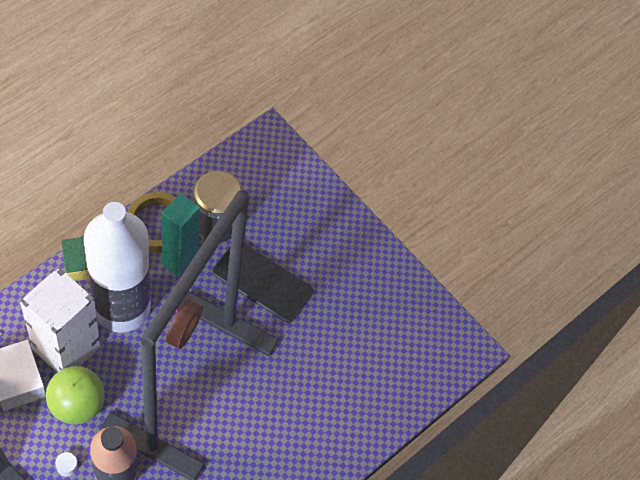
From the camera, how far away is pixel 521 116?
3.15 meters

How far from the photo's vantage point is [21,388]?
1.86 m

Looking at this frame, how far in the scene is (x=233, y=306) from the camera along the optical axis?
1900 mm

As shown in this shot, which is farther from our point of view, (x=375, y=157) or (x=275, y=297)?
(x=375, y=157)

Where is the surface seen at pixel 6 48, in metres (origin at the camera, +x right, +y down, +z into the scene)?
(-0.752, -0.460, 3.078)

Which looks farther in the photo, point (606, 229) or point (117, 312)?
point (606, 229)

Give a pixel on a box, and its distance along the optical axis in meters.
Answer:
[180, 234], 1.875 meters

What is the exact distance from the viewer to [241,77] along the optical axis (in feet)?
10.21

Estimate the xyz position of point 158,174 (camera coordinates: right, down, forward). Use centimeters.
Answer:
(-37.4, -15.2, 296.8)

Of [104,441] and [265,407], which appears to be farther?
[265,407]

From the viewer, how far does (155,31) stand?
10.320 feet

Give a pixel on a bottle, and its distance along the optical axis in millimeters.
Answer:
[114, 454], 1736 millimeters

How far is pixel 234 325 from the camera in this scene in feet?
6.47

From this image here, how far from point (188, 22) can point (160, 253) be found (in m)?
1.27

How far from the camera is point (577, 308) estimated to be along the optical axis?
2.93m

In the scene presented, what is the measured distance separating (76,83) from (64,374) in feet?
4.44

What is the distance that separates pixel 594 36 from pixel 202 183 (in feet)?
5.39

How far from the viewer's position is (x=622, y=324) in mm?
1691

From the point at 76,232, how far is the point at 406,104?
85.6 cm
